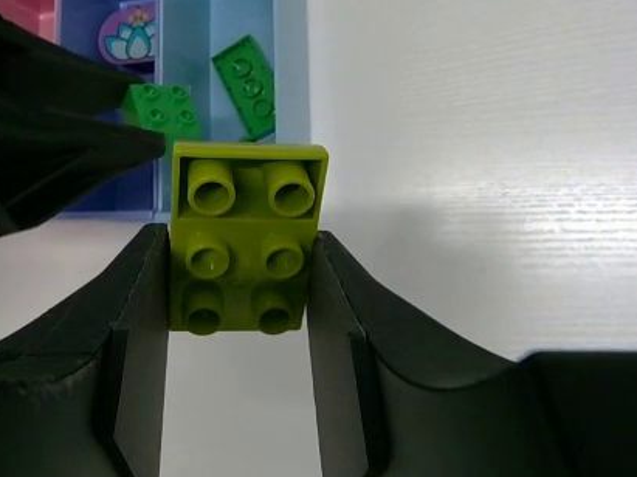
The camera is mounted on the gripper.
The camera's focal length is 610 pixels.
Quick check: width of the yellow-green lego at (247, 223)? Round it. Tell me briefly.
Around 3 cm across.

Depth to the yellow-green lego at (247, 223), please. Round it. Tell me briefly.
The camera is 13 cm from the yellow-green lego at (247, 223).

